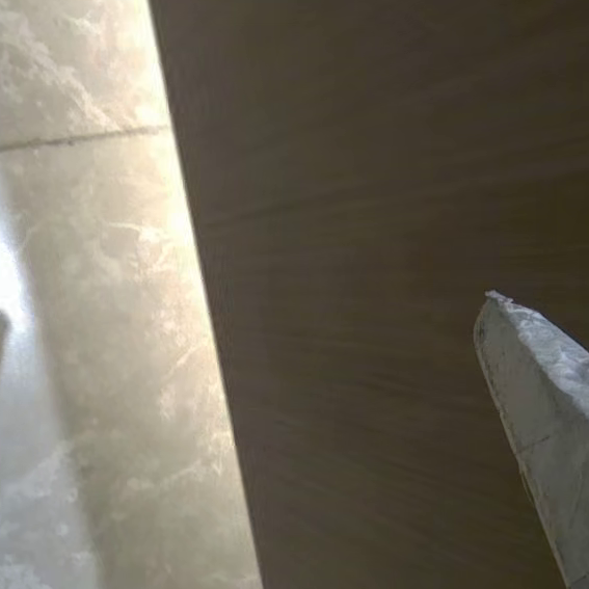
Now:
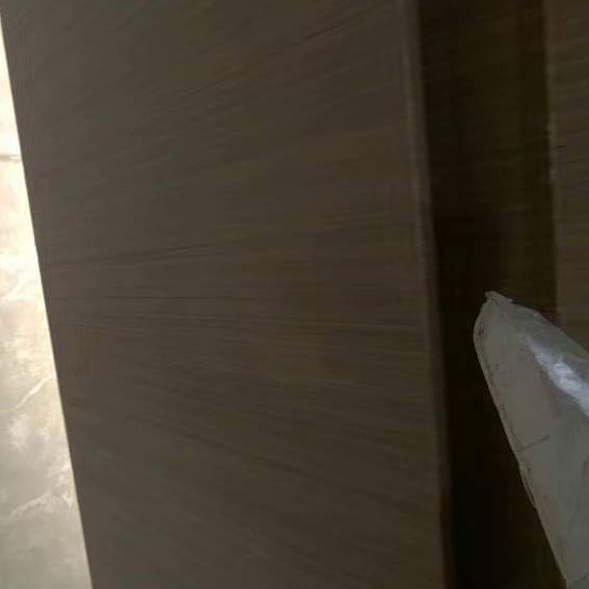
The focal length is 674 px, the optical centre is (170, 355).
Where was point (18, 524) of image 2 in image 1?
[170, 492]
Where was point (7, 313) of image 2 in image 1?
[152, 284]
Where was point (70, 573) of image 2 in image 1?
[222, 542]
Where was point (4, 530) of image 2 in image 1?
[157, 498]
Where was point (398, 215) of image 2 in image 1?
out of view
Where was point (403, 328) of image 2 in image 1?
out of view
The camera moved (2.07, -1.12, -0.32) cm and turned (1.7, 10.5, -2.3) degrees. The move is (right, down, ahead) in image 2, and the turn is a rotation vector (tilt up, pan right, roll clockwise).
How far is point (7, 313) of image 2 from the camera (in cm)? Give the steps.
In image 1: (152, 284)
Lens distortion: small
Corrected for the turn = (152, 284) rotated by (-1.7, -10.5, 2.3) degrees = (29, 300)
Disparity in x = 29 - 7 = 22 px
Pixels from centre = 29 - 170 = -141 px
Depth = (focal length * move right - pixels from centre * move ahead) / disparity = (674 * 2.07 - (-141) * (-0.32)) / 22 = (1395.18 - 45.12) / 22 = 1350.06 / 22 = 61.4 cm
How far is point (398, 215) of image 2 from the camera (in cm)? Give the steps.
In image 1: out of view, so can't triangulate
Depth ≈ 18.7 cm
